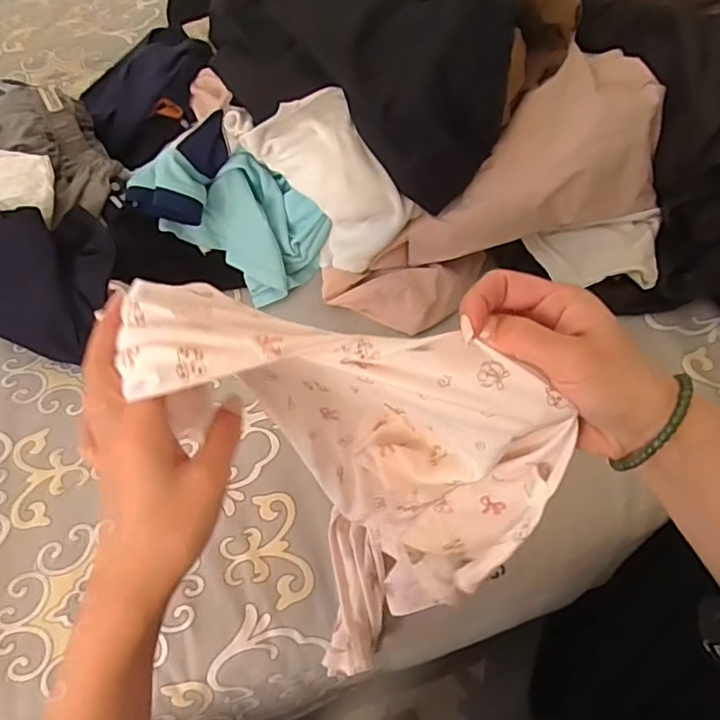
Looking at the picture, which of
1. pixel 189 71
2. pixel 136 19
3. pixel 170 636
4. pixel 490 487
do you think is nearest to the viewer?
pixel 490 487

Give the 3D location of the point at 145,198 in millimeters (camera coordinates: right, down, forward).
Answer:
(-239, -181, 664)

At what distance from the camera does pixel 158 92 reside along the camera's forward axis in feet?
2.52

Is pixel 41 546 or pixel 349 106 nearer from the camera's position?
pixel 41 546

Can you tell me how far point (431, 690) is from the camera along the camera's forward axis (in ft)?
5.79

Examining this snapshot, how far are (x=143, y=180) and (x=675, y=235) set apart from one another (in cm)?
59.5

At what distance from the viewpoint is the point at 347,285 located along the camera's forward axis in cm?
68.6

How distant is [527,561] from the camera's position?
1.768 ft

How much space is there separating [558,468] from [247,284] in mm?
469

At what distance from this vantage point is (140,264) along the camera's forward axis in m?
0.68

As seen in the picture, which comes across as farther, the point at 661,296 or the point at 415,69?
the point at 661,296

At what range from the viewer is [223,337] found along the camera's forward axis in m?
0.32

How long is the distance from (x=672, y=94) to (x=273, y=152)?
1.467 feet

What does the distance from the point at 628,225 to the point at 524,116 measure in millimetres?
174

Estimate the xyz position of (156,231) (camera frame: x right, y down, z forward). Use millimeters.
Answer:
(-235, -148, 689)

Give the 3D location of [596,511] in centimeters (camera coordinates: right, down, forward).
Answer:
(21.2, 13.6, 53.3)

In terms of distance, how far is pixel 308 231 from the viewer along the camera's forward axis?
69.5cm

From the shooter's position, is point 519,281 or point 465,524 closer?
point 519,281

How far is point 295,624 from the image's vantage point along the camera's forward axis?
0.52m

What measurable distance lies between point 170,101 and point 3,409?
17.14 inches

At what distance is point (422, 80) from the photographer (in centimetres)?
56.4

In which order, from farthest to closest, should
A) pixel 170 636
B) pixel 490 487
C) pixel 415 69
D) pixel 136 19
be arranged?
pixel 136 19 > pixel 415 69 > pixel 170 636 > pixel 490 487

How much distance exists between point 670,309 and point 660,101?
0.734 feet
